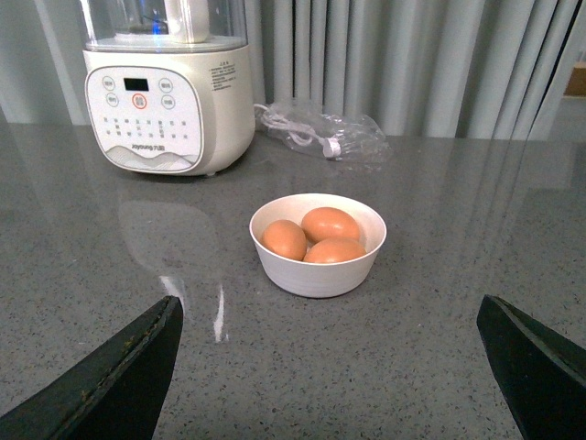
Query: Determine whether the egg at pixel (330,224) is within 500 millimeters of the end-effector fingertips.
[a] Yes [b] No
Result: a
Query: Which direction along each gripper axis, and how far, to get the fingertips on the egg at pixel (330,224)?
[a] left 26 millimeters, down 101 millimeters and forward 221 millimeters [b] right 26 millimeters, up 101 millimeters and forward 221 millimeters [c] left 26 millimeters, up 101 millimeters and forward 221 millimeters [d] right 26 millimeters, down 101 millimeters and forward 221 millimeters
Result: d
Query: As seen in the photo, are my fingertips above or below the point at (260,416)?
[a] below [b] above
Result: b
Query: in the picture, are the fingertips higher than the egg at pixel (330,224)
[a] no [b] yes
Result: a
